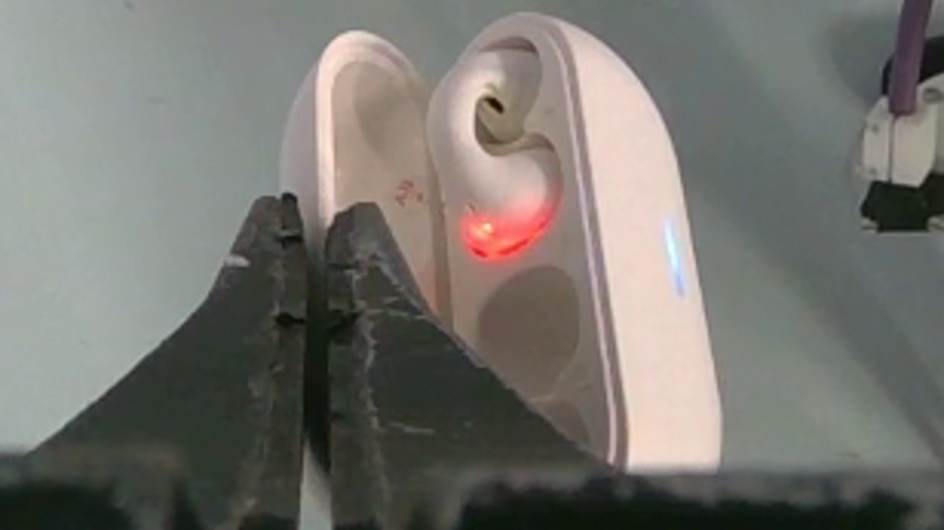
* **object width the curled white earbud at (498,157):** 12 mm.
